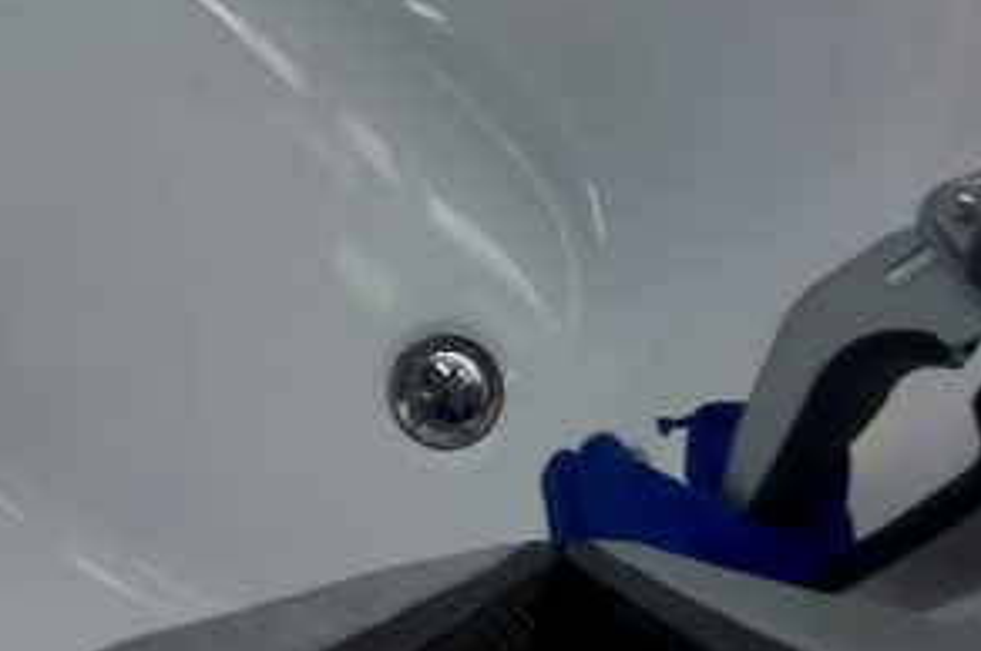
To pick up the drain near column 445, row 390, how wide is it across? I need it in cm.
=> 6.7
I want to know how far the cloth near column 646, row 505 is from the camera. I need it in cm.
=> 14.5
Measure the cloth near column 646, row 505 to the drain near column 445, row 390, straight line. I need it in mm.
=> 170
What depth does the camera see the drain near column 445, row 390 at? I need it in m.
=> 0.287
